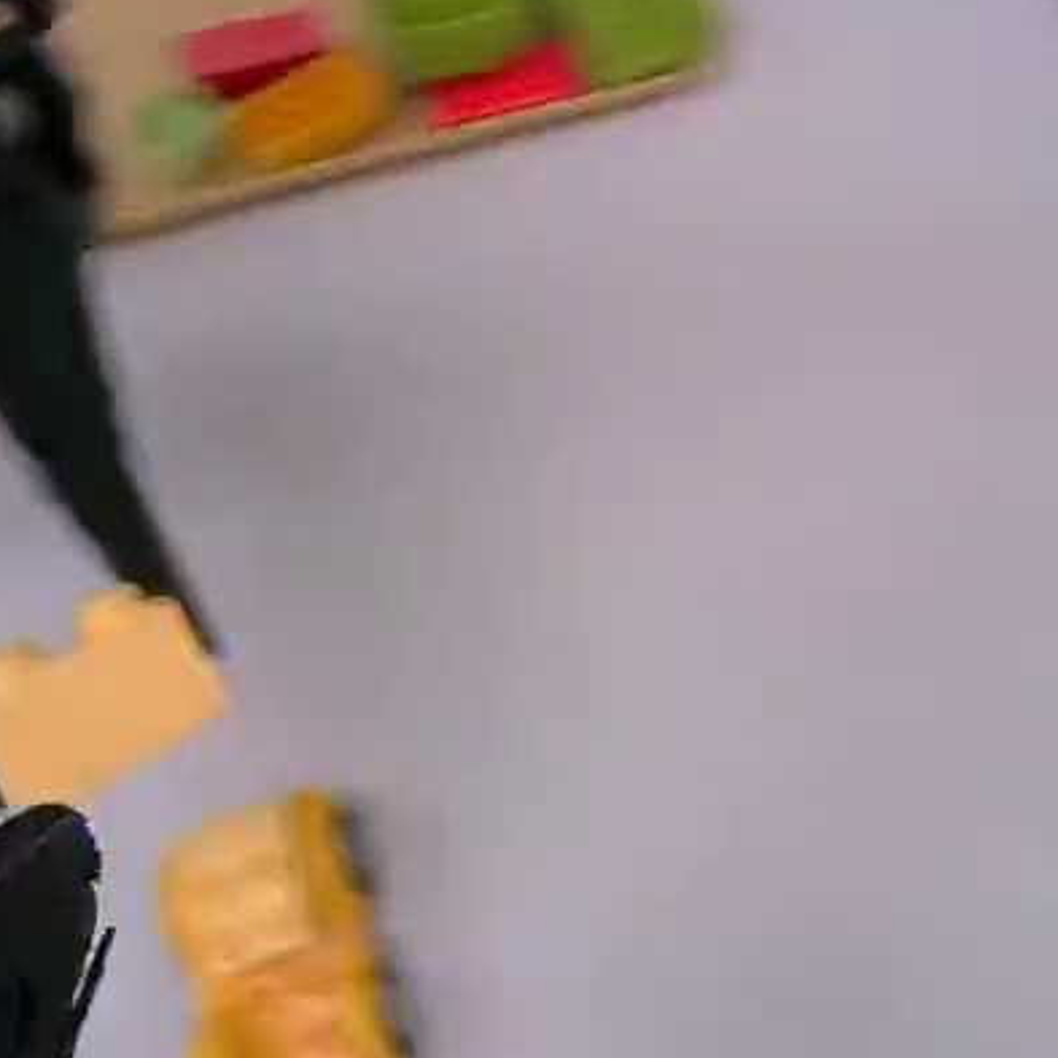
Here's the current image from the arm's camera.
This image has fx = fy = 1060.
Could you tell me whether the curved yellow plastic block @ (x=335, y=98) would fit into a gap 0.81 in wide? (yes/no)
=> No
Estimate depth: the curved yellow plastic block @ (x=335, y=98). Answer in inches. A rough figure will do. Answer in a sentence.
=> It's roughly 18 in from the lens.
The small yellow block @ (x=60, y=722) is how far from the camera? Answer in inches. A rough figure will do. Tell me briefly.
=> 6 in or so.
